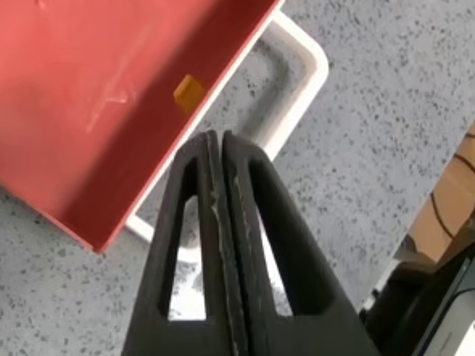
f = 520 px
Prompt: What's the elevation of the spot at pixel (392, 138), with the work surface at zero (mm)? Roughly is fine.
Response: It's 0 mm up.

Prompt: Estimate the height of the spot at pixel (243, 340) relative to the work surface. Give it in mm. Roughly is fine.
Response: It's 227 mm up.

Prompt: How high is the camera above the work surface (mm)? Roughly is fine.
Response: It's 297 mm up.

